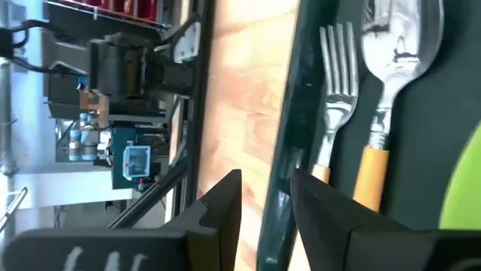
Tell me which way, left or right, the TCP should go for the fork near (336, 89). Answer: Right
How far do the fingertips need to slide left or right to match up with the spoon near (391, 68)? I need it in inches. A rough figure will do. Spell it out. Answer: Right three inches
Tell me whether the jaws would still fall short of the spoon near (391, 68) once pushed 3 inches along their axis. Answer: No
